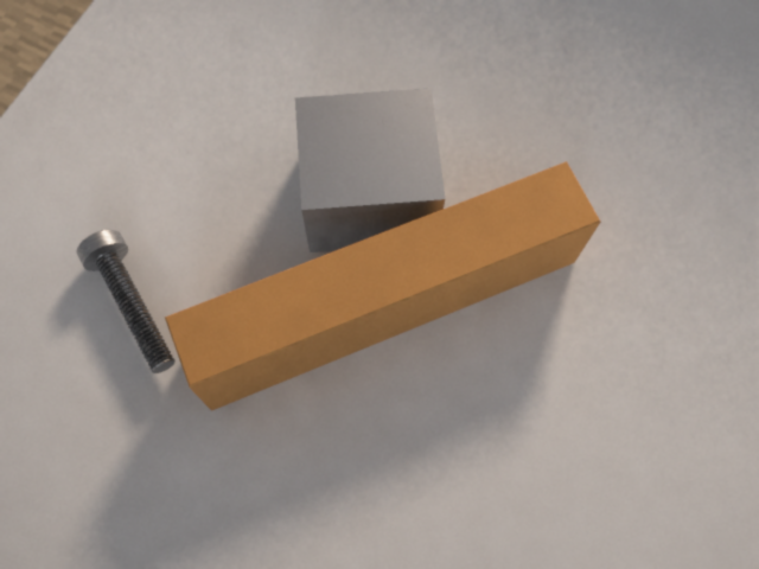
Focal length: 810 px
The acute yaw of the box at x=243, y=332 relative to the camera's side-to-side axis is 23°.
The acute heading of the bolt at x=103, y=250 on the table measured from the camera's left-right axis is 59°.
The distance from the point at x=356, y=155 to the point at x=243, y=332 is 10 centimetres.
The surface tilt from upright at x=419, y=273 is 90°.
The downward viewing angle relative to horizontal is 70°.
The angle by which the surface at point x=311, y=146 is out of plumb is 90°.
